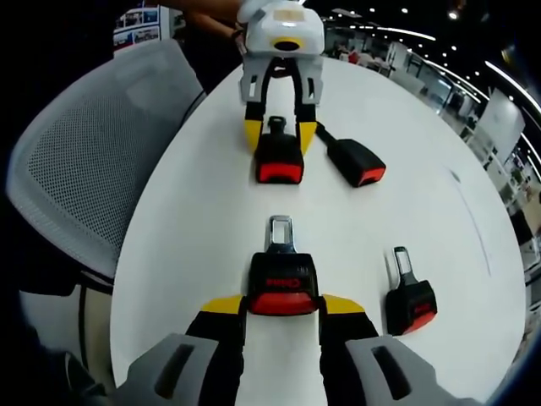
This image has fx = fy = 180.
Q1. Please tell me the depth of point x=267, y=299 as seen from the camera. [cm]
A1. around 10 cm

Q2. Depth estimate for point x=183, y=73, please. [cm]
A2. around 28 cm

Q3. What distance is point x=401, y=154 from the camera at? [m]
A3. around 0.27 m

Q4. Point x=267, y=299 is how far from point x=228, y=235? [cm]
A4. around 8 cm

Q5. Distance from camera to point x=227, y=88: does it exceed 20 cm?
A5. yes

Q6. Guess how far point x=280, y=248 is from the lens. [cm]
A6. around 14 cm

